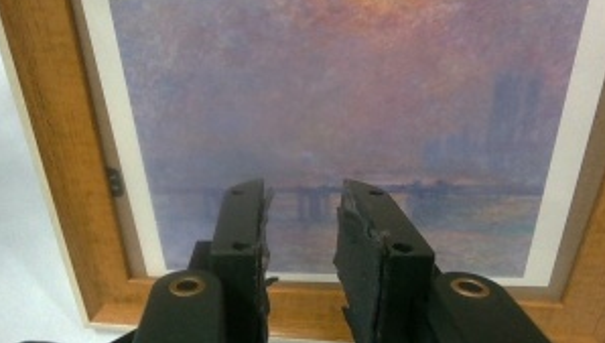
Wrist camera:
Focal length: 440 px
**Find the distance between the spot at pixel (453, 163) and the camera. Use cm.**
approx. 17.8 centimetres

**Identify the one closer to the camera: the spot at pixel (53, 19) or the spot at pixel (80, 341).**
the spot at pixel (53, 19)

**Which is the closer of the two, the spot at pixel (118, 78) or the spot at pixel (315, 339)?**
the spot at pixel (118, 78)

**Please determine how far apart the spot at pixel (453, 163) and the spot at pixel (53, 19) are. Use cm.**
approx. 16.4 centimetres

**What's the distance to the spot at pixel (145, 155) from the camera position? Use cm.**
approx. 18.8 centimetres

